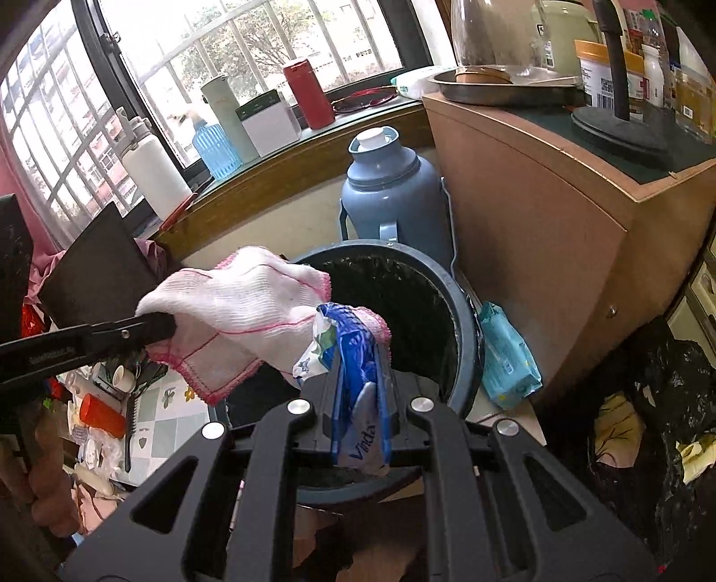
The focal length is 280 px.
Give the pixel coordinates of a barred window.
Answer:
(187, 86)

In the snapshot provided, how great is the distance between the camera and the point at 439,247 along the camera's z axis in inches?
16.27

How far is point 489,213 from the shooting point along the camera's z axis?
0.357 m

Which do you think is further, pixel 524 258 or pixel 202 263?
pixel 202 263

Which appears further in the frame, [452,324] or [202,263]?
[202,263]

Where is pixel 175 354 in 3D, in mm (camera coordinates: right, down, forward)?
(-123, 45, 151)

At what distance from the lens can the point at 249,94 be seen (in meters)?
0.560

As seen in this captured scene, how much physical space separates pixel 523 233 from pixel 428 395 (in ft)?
0.912

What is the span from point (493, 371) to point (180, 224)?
68.2 centimetres

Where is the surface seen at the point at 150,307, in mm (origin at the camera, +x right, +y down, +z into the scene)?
(-131, 13, 138)

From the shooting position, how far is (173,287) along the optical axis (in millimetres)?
151

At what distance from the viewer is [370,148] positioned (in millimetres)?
338

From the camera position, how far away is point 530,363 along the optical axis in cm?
34.7

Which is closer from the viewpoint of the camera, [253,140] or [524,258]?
[524,258]

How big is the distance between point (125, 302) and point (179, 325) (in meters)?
0.561

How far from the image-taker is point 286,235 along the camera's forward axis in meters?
0.602

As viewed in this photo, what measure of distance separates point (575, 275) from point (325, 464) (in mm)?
262

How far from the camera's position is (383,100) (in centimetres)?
48.0
